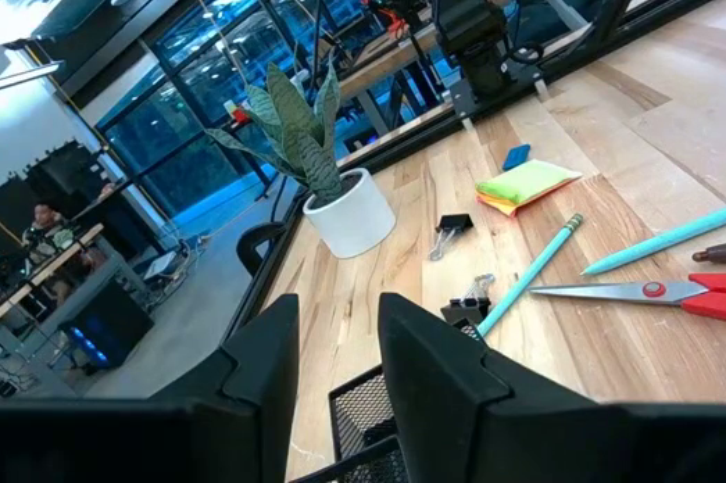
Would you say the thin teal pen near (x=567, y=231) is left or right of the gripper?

Right, no doubt.

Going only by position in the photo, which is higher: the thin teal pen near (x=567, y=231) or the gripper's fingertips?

In the photo, the thin teal pen near (x=567, y=231) appears higher than the gripper's fingertips.

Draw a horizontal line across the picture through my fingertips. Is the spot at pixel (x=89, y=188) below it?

No.

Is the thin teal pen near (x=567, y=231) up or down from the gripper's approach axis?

Move down.

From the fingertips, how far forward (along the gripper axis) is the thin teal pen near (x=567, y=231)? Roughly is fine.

Approximately 25 cm.

